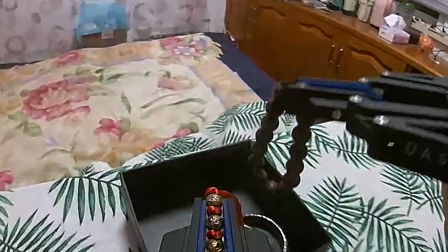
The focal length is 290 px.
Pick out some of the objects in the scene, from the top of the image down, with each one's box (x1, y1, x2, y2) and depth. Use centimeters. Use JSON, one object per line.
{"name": "blue plastic bag", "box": [75, 0, 129, 42], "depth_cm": 167.8}
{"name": "tissue box", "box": [379, 26, 410, 44], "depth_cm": 110.1}

